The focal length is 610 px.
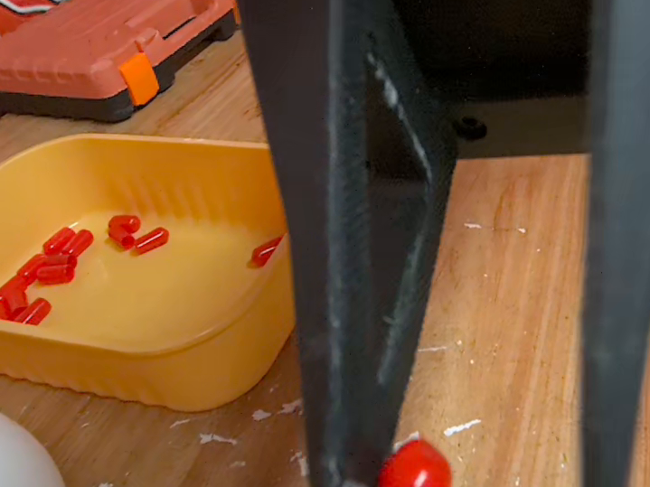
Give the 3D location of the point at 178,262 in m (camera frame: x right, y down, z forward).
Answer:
(-0.096, 0.011, 0.440)

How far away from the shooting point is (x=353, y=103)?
0.087 meters

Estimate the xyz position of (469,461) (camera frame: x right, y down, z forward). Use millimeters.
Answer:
(70, 96, 283)

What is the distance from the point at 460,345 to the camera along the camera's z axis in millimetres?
333

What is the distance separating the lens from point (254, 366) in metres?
0.335

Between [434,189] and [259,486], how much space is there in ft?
0.727

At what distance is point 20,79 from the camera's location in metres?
0.646

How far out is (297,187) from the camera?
3.29 inches

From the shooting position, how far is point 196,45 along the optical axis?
0.729 metres

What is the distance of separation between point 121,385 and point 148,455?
3.7 cm

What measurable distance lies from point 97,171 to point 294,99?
42.6 centimetres

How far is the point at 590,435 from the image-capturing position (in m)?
0.067

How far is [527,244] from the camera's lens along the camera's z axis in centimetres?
38.1

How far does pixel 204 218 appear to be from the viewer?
458 millimetres

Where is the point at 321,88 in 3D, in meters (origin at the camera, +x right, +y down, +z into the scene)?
(0.000, -0.020, 0.085)
